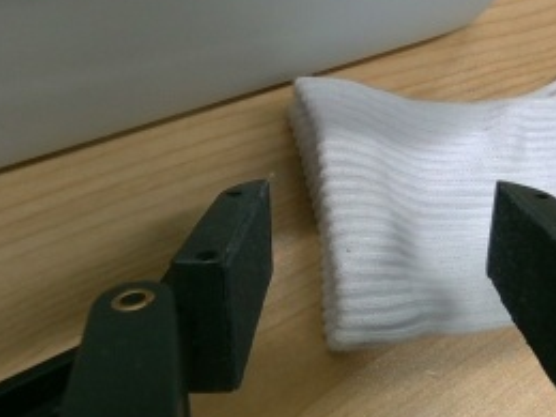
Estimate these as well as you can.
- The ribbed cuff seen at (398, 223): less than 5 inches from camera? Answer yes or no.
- No.
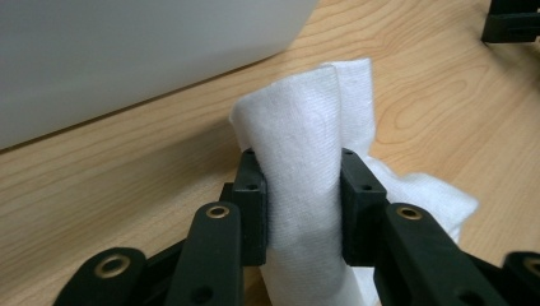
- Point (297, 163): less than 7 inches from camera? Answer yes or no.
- Yes.
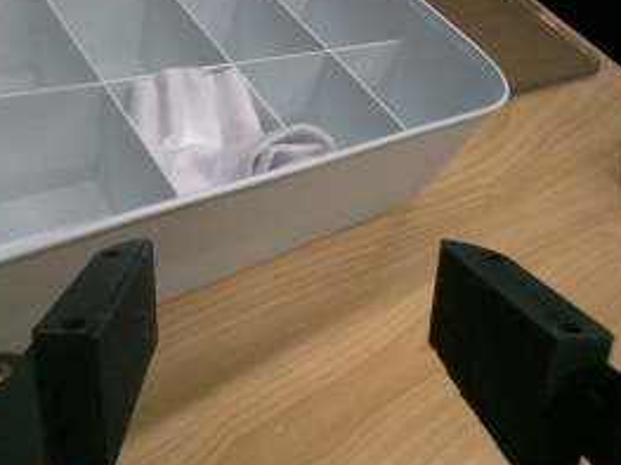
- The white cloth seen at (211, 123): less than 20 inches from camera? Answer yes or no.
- Yes.
